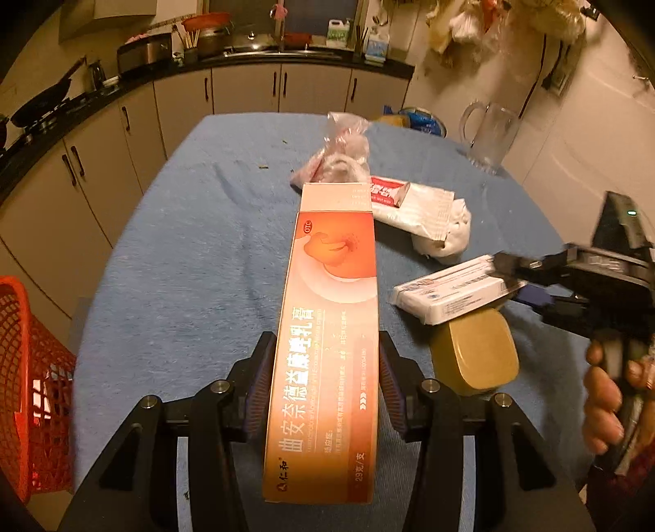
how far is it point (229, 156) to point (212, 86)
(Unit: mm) 1153
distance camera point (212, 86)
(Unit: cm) 96.1
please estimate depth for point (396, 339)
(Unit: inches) 6.9
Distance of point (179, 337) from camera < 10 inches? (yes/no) yes
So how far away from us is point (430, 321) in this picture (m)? 0.154
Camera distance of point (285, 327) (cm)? 10.6
